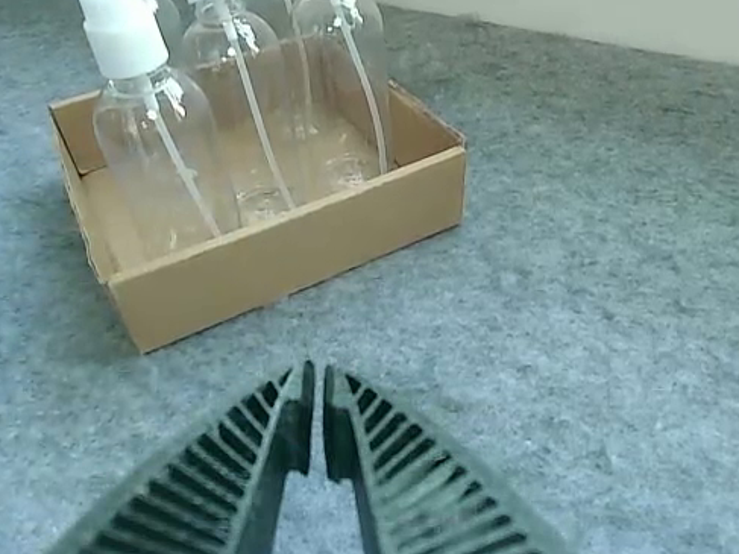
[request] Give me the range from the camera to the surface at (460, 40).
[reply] 44.7 cm
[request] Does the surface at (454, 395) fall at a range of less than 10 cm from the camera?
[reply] No
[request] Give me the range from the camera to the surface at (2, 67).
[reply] 47.0 cm
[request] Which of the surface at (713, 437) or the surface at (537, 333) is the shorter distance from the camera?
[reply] The surface at (713, 437)
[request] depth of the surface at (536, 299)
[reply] 27.5 cm
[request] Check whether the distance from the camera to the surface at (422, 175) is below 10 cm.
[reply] No
